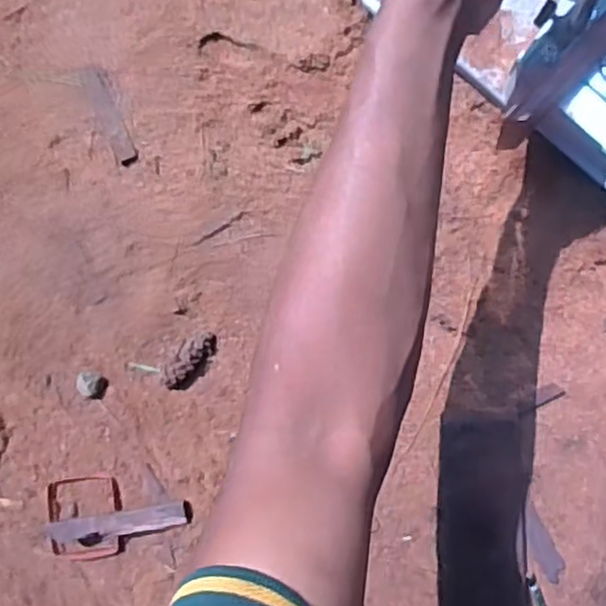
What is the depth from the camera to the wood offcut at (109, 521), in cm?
60.0
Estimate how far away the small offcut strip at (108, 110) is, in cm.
60.2
